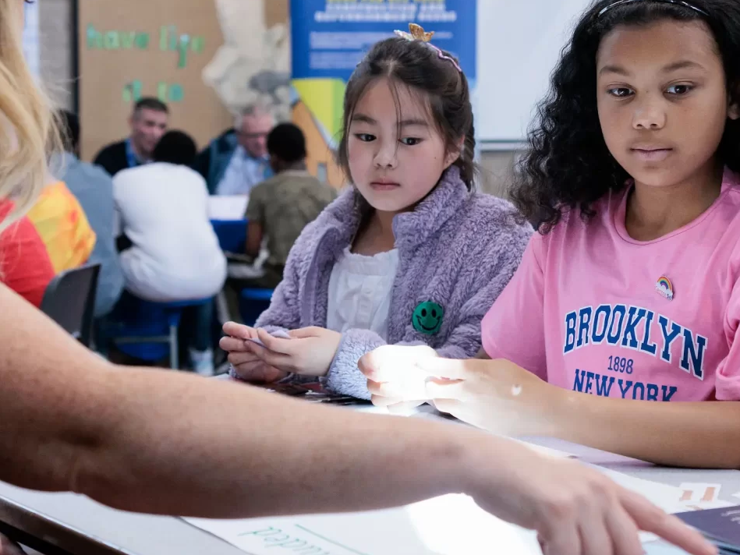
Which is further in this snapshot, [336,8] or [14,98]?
[336,8]

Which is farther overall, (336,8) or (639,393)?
(336,8)

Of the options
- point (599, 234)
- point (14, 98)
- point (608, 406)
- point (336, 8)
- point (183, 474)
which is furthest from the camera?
point (336, 8)

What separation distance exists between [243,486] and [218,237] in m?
5.61

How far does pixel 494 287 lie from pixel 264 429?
5.22 ft

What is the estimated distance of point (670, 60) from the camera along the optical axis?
2.18m

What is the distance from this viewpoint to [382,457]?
1182 mm

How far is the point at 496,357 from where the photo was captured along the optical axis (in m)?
2.36

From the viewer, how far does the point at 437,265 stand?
111 inches

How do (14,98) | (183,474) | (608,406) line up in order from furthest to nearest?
(608,406) > (14,98) > (183,474)

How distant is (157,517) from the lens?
1519 mm

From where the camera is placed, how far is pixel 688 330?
2.11m

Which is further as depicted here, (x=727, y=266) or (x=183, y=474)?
(x=727, y=266)

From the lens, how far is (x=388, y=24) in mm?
6297

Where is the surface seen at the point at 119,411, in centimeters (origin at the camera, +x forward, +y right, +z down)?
(118, -20, 11)

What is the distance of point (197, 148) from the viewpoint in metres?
6.97

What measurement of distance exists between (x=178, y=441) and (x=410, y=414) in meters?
0.94

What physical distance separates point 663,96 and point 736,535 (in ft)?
3.26

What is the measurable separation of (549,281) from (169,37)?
191 inches

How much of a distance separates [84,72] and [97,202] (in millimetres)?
1615

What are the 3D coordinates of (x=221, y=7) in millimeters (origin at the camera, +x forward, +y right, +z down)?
(7060, -727, -1324)

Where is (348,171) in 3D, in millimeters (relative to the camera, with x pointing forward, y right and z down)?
(2978, -42, -221)

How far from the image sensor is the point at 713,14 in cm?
220
